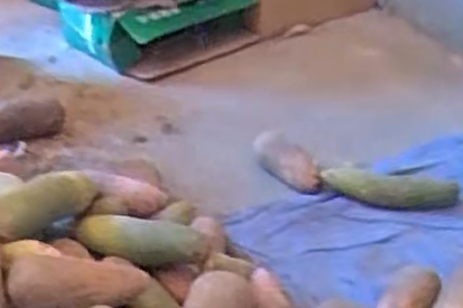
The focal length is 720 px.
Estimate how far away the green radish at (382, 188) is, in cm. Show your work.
Edges: (320, 179), (460, 197)
True size ≈ 23.5 cm
Size in the image = sqrt((460 - 320)^2 + (197 - 179)^2) = 141 px
Distance from the camera = focal length * true size / size in the image = 720 * 23.5 / 141 = 120.0 cm
